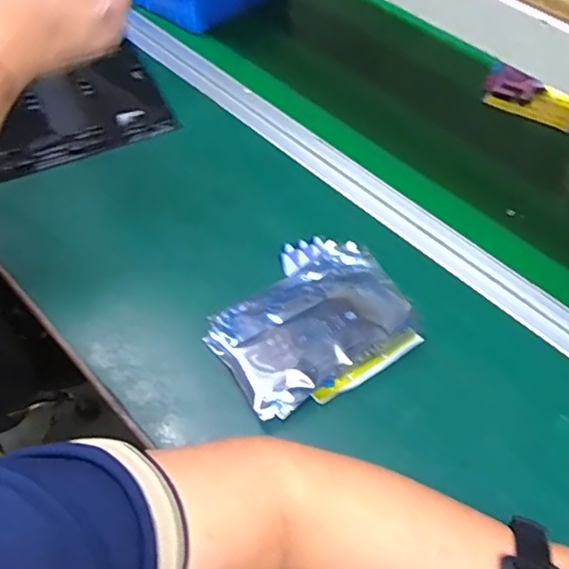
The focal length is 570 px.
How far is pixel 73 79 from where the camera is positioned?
67.0cm

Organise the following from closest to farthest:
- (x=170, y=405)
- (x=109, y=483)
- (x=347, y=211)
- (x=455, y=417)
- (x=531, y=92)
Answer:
(x=109, y=483)
(x=170, y=405)
(x=455, y=417)
(x=347, y=211)
(x=531, y=92)

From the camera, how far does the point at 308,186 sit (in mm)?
560

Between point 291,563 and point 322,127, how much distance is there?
0.614 meters

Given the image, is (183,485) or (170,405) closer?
(183,485)

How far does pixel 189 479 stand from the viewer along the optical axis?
1.000 feet

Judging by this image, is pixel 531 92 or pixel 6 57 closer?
pixel 6 57

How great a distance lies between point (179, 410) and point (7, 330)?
1.255 feet

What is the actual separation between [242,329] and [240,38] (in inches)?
24.90

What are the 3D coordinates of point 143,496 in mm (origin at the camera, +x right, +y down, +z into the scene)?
(-67, 101, 268)

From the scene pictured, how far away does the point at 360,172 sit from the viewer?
0.593m

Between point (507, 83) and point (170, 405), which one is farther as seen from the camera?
point (507, 83)

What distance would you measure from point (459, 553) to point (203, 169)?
402 millimetres

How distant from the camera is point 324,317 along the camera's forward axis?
1.534 feet

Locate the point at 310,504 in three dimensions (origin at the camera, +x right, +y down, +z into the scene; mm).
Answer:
(15, 126, 319)

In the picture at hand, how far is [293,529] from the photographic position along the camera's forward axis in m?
0.318

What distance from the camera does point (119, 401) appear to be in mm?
448

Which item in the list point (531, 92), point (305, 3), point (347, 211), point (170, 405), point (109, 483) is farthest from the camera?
point (305, 3)

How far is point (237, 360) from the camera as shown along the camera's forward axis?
1.464 ft

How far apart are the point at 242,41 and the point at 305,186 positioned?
1.585 ft

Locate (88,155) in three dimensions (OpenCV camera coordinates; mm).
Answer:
(-204, -134, 624)

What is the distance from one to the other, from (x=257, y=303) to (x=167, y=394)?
102 mm

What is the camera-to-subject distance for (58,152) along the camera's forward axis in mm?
614
